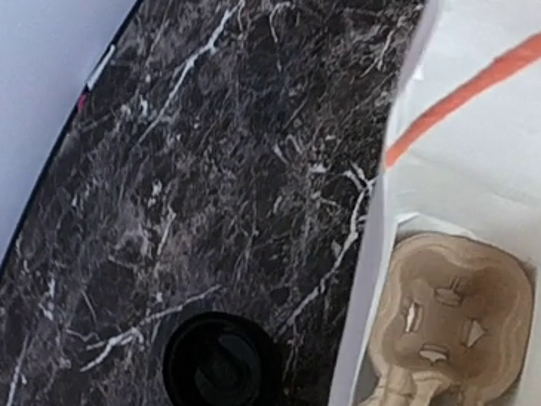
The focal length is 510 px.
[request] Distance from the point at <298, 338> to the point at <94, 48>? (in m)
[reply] 0.456 m.
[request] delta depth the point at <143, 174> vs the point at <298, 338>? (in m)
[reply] 0.117 m.
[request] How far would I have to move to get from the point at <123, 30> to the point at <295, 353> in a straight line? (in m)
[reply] 0.479 m.
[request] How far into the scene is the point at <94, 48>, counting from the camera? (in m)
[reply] 0.617 m.
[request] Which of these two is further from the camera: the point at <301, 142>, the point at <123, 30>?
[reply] The point at <123, 30>.
